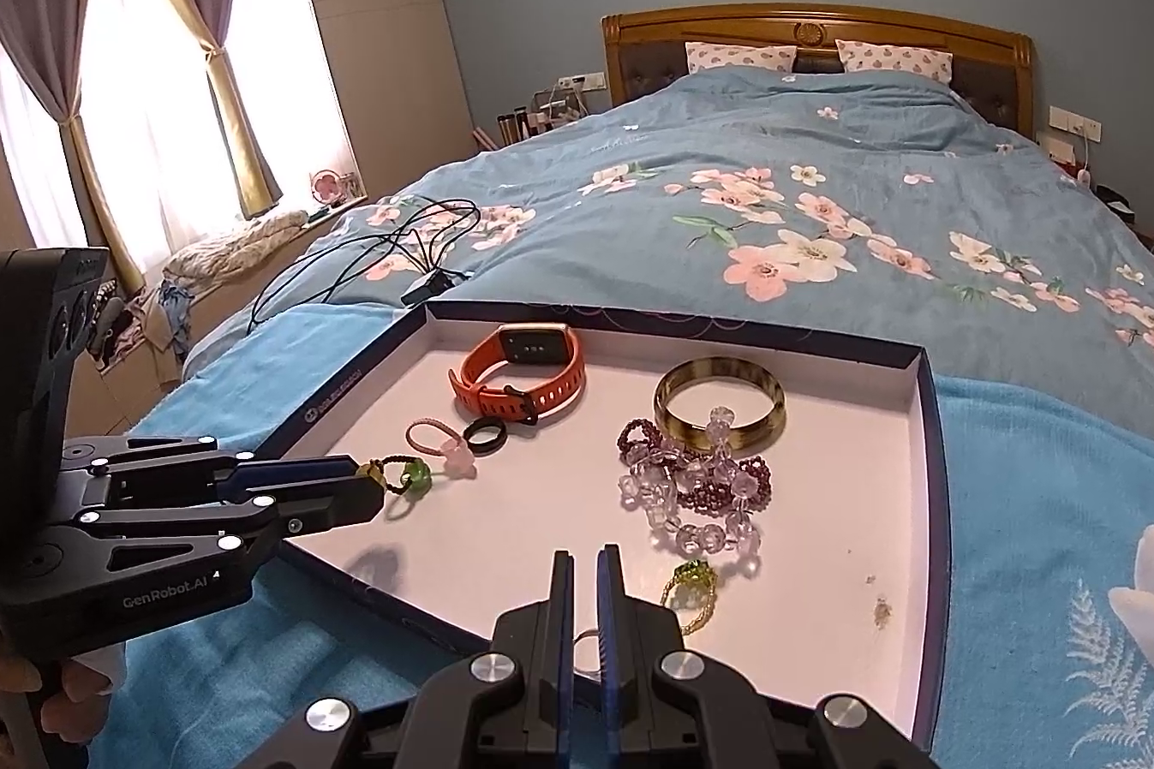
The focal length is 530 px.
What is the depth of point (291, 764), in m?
0.05
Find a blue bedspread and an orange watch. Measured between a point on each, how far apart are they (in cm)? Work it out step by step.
Blue bedspread: at (1022, 294), depth ≈ 43.9 cm
Orange watch: at (523, 344), depth ≈ 28.9 cm
Difference in the image plane ≈ 56.4 cm
Depth difference = 43.9 − 28.9 = 15.0 cm
Distance = √(difference in the image plane² + depth difference²) = √(56.4² + 15.0²) = 58.4 cm
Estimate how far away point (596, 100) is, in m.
2.12
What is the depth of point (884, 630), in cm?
14.6
